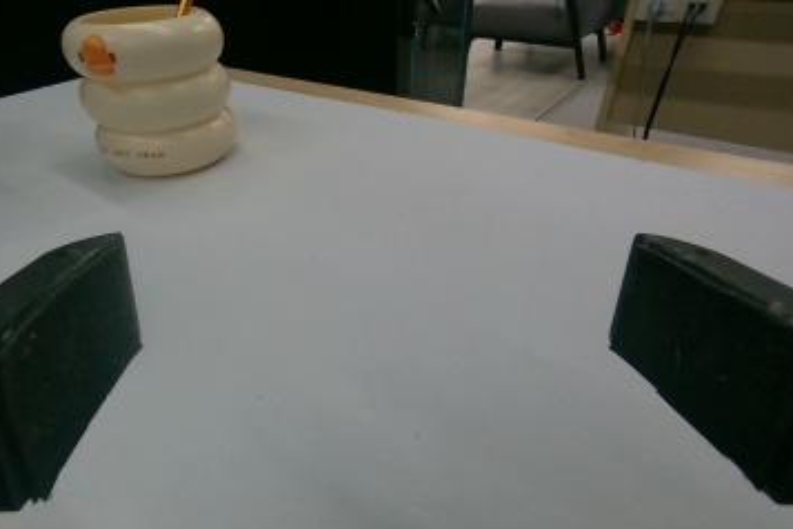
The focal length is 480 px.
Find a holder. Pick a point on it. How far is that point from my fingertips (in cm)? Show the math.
Where the fingertips would meet: at (385, 294), depth ≈ 11.2 cm
Holder: at (154, 90), depth ≈ 30.8 cm
Forward = object depth − fingertip depth = 30.8 − 11.2 = 19.6 cm
Right of the fingertips ≈ -13.2 cm
Down from the fingertips ≈ -11.9 cm
Distance = √(forward² + right² + down²) = √(19.6² + (-13.2)² + (-11.9)²) = 26.5 cm
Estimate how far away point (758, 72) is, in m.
1.15
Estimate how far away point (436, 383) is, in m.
0.18
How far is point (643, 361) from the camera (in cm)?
8.6
